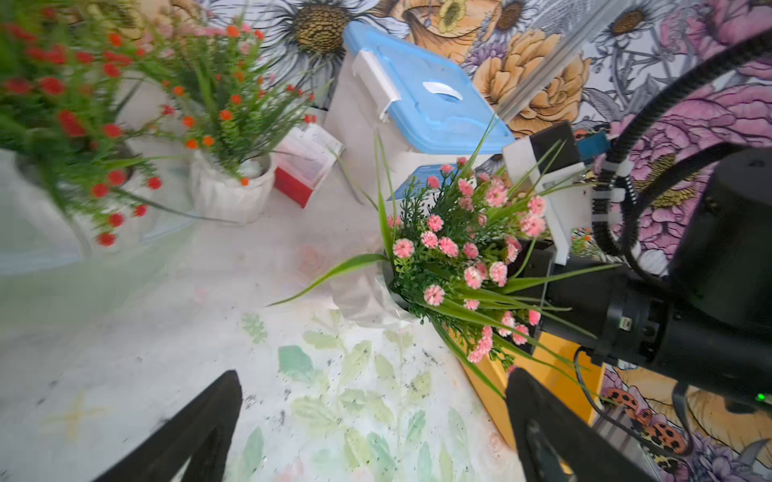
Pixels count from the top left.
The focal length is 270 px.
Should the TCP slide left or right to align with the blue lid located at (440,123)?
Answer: right
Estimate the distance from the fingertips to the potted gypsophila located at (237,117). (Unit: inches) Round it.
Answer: 10
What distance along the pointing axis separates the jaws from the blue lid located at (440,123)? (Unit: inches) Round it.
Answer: 14
